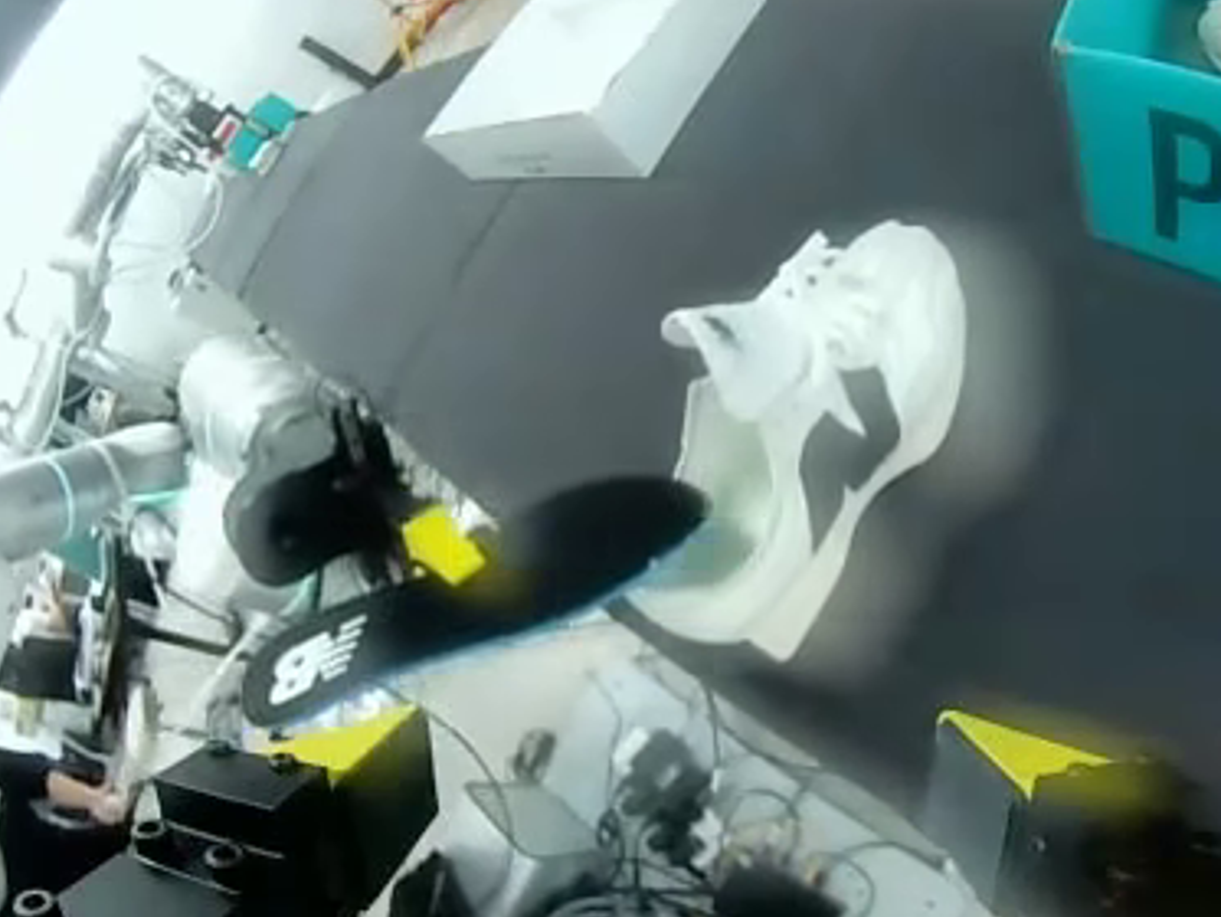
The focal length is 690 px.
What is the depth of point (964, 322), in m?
0.394
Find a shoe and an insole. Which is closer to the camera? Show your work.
Shoe: pixel (816, 417), depth ≈ 35.5 cm
Insole: pixel (486, 581), depth ≈ 31.7 cm
Depths: 31.7 < 35.5
Answer: insole
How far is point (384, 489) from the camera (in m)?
0.358
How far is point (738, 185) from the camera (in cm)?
57.2
